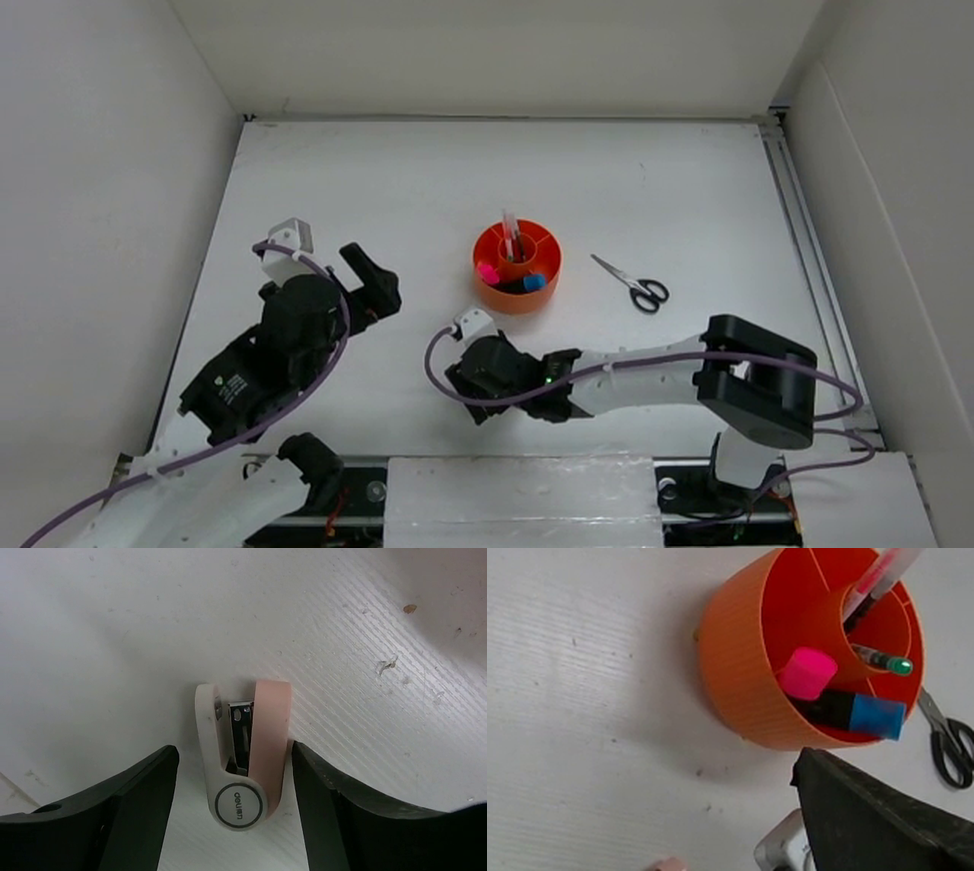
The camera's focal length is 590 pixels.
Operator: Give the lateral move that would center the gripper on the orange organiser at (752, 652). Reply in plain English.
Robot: In the left-right direction, the orange organiser at (752, 652) is displaced from the claw by 7.3cm right.
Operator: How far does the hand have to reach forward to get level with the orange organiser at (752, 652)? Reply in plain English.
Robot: Projected onto the approach axis, the distance from the fingertips to the orange organiser at (752, 652) comes to 16.7cm.
